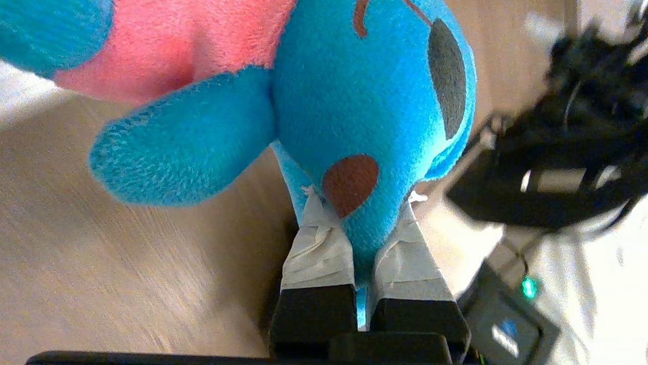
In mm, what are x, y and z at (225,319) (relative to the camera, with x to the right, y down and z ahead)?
(-230, 323, 789)

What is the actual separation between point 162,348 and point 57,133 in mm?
467

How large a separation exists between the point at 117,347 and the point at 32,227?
0.276 meters

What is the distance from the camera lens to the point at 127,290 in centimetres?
65.5

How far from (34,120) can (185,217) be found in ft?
0.995

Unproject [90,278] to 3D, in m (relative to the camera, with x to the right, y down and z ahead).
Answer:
(-0.430, 0.178, 0.616)

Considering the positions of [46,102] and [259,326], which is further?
[259,326]

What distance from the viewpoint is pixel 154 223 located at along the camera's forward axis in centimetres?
67.5

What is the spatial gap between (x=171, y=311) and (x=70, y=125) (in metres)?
0.410

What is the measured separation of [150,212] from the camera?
66.8 centimetres

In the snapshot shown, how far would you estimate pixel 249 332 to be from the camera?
2.724ft

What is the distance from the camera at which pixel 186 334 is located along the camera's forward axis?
0.736 m

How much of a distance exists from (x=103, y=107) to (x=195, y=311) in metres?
0.456

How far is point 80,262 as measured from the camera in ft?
1.978

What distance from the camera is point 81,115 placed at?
0.585m

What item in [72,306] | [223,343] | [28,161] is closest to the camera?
[28,161]

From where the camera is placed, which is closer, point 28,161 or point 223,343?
point 28,161

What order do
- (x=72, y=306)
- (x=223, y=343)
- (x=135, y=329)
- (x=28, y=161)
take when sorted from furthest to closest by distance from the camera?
(x=223, y=343) > (x=135, y=329) > (x=72, y=306) > (x=28, y=161)

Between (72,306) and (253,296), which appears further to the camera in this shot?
(253,296)

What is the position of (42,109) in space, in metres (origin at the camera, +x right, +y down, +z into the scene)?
(-0.457, -0.119, 0.546)

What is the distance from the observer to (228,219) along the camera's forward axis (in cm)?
78.1

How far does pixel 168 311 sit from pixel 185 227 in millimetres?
180

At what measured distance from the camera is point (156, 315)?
0.692 m
